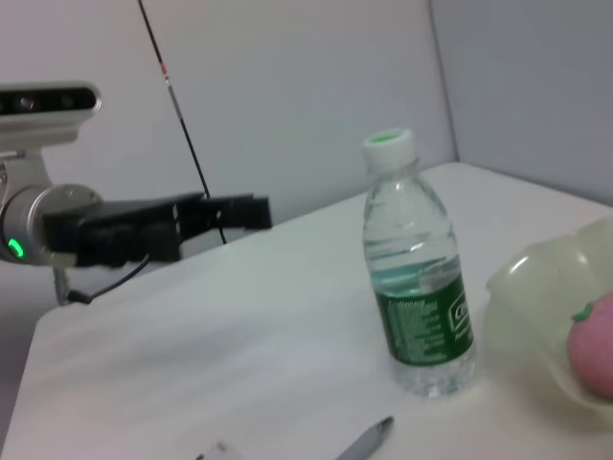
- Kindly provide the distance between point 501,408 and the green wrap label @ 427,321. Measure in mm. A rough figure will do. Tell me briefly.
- About 73 mm, straight-line.
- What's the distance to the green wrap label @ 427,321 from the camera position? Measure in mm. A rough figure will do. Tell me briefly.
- About 370 mm.
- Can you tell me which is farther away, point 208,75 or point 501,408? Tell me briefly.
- The more distant is point 208,75.
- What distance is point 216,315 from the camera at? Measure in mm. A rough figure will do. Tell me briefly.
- 592 mm from the camera.
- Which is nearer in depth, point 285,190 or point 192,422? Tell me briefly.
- The nearer one is point 192,422.
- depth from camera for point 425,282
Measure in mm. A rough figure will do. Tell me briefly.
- 363 mm from the camera.
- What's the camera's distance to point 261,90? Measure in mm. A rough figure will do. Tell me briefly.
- It's about 761 mm away.
